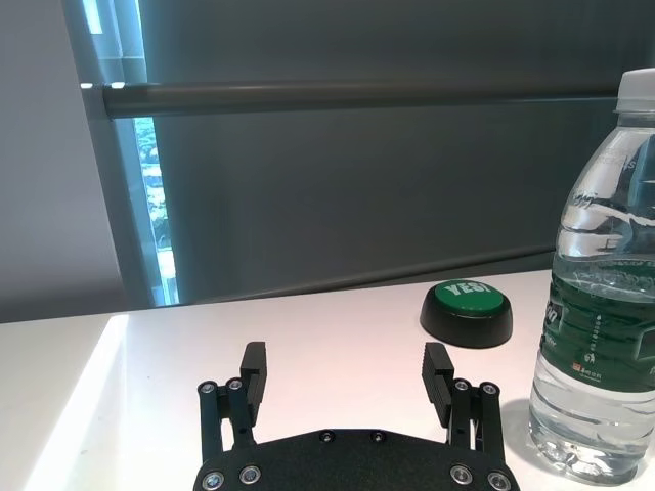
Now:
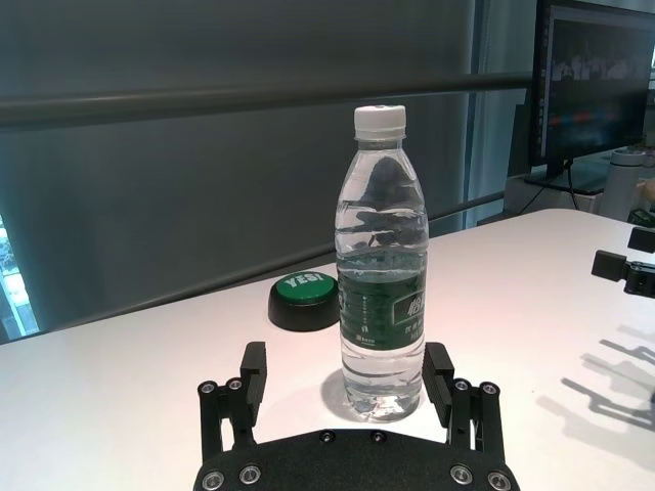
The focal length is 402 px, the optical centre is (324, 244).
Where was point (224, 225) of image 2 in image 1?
[355, 224]
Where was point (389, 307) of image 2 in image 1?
[635, 335]
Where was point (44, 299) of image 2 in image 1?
[187, 275]
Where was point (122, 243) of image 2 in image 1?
[259, 232]
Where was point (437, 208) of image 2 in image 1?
hidden
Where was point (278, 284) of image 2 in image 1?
[437, 289]
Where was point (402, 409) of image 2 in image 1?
[613, 473]
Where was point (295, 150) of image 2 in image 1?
[436, 153]
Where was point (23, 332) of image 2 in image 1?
[167, 302]
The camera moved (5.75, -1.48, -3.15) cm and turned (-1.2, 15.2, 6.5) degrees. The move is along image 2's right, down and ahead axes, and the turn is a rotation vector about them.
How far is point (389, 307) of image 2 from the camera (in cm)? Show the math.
Match in image 1: (635, 335)
Lens distortion: small
Without the rotation = (635, 335) rotated by (1.2, -15.2, -6.5) degrees = (496, 289)
Disparity in x = 496 - 389 = 107 px
Pixels from centre = 496 - 324 = 172 px
Depth = (focal length × move right - pixels from centre × move ahead) / disparity = (402 × 5.75 - 172 × (-3.15)) / 107 = (2311.5 - (-541.8)) / 107 = 2853.3 / 107 = 26.7 cm
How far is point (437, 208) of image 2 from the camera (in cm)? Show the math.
Match in image 1: hidden, so can't triangulate
Estimated depth ≈ 146.6 cm
